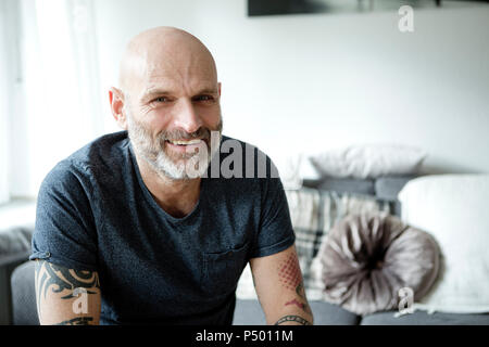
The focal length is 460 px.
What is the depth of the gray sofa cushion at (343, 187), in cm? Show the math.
Endpoints: (318, 185), (375, 189)
Actual size ≈ 25.0 cm
Size in pixels = √((375 − 318)² + (189 − 185)²) = 57 px
Depth = focal length × actual size / size in pixels = 460 × 25.0 / 57 = 201.8 cm
